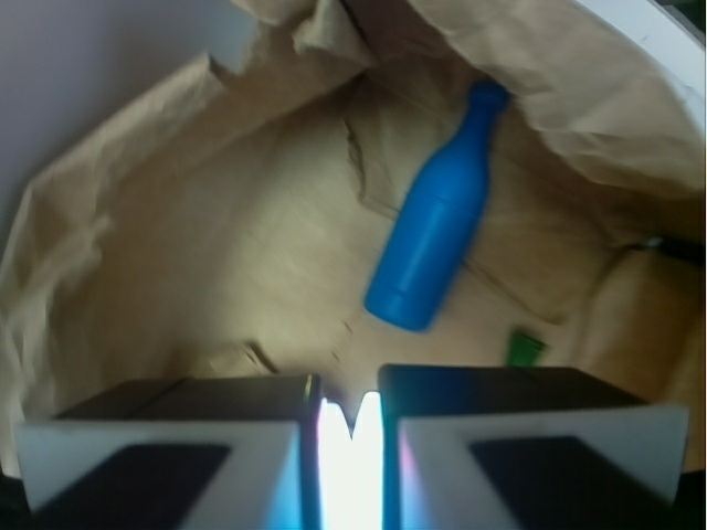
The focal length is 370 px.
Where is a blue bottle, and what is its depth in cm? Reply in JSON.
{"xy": [443, 209], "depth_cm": 14.7}
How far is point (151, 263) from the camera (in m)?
0.162
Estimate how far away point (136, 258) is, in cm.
15.4
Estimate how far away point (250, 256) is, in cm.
18.6
